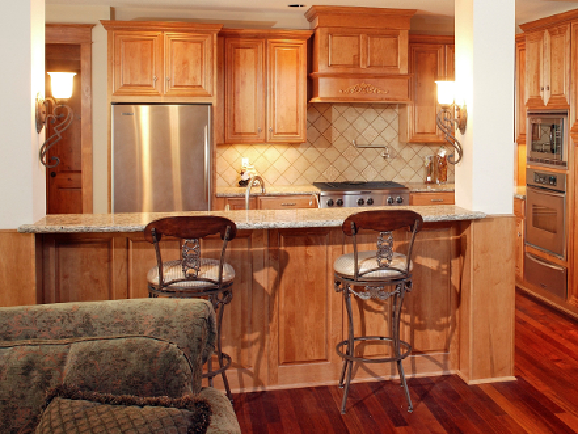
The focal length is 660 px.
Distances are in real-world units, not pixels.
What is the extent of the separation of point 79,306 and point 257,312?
172 centimetres

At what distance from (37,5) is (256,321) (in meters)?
1.95

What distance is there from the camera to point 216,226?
2912mm

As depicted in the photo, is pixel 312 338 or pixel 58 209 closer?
pixel 312 338

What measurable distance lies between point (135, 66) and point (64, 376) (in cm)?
412

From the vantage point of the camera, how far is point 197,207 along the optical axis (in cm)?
540

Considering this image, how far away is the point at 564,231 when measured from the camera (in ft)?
16.1

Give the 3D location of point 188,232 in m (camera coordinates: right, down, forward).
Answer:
(-0.44, 0.07, 2.89)

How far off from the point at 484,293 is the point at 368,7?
2.84 metres

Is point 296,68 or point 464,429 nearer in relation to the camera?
point 464,429

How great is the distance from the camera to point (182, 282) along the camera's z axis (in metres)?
3.02

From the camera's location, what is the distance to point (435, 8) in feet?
18.3

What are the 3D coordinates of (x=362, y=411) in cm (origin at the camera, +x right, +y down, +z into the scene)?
(36, 96, 329)

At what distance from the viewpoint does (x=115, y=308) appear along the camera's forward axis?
1848mm

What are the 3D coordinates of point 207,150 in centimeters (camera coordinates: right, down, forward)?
(-67, -55, 538)

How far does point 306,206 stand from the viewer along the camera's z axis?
5.59 metres

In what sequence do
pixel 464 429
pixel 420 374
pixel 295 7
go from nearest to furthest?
pixel 464 429 → pixel 420 374 → pixel 295 7

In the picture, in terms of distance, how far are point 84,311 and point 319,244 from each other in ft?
6.15

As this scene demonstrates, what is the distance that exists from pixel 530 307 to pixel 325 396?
2465 mm

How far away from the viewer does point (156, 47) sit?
5.32 m

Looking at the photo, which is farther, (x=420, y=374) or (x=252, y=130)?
(x=252, y=130)

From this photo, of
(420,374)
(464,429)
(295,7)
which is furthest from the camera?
(295,7)

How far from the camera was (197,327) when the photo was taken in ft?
5.91
